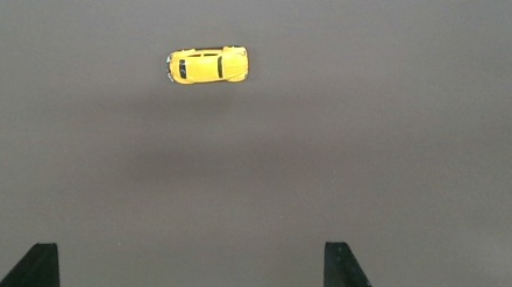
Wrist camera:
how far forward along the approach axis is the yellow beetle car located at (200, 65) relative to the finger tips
437mm

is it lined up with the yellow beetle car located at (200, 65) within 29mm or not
no

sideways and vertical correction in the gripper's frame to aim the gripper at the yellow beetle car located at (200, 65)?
17mm left, 42mm up

